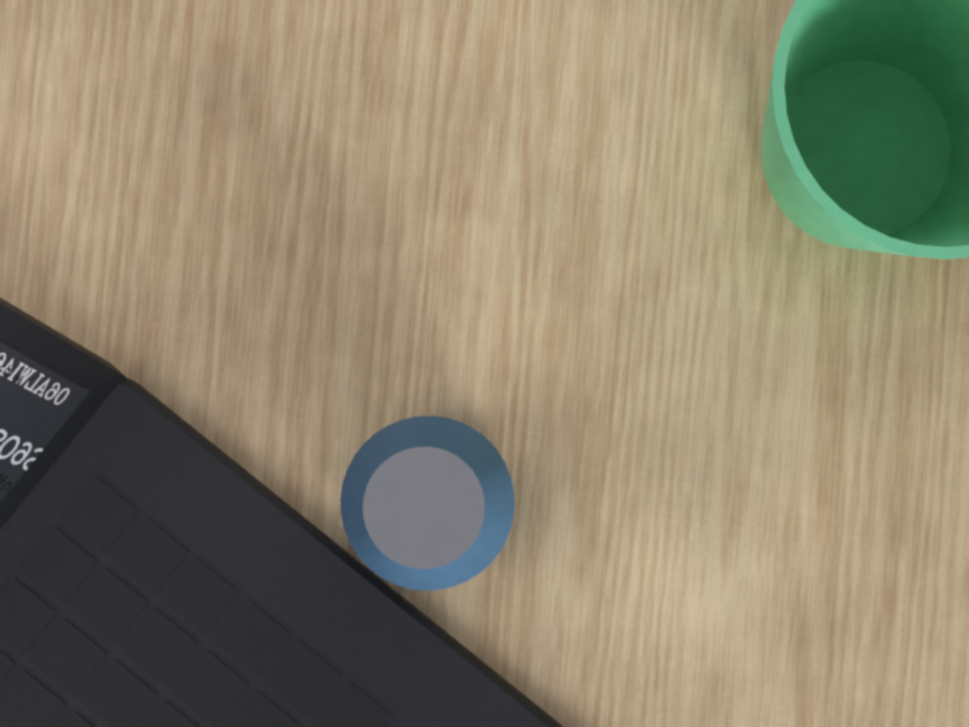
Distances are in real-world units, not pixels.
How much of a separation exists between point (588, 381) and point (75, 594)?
164mm

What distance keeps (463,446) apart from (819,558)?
0.455 ft

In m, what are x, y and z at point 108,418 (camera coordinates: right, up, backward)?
(-0.110, -0.016, -0.570)

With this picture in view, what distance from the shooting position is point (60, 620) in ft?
1.86

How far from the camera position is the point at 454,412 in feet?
1.91

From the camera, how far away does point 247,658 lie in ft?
1.86

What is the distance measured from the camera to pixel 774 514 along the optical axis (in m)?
0.58

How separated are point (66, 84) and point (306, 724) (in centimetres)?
20.4

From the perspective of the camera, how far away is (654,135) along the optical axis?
1.920 feet

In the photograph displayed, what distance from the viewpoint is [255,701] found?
56.6 cm

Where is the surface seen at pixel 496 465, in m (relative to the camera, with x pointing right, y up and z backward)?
(0.003, -0.026, -0.505)

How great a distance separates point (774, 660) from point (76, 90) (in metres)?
0.27

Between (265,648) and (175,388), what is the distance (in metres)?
0.08

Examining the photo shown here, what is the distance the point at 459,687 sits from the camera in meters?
0.57

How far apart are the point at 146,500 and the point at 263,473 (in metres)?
0.04

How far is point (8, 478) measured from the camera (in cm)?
55.7

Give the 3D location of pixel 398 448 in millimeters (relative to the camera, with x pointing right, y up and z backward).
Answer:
(-22, -22, -495)

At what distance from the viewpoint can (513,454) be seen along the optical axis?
1.909 ft
